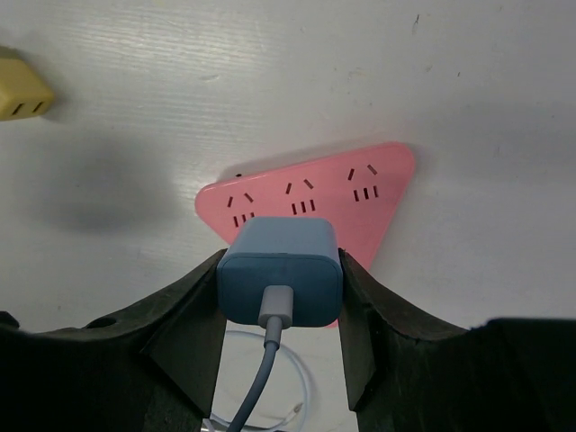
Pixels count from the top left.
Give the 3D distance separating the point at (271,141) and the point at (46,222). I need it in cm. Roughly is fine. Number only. 21
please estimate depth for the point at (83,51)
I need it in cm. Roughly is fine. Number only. 25
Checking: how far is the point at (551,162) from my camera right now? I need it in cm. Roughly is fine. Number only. 24
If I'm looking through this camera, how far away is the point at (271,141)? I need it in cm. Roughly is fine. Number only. 26
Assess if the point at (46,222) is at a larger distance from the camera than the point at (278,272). Yes
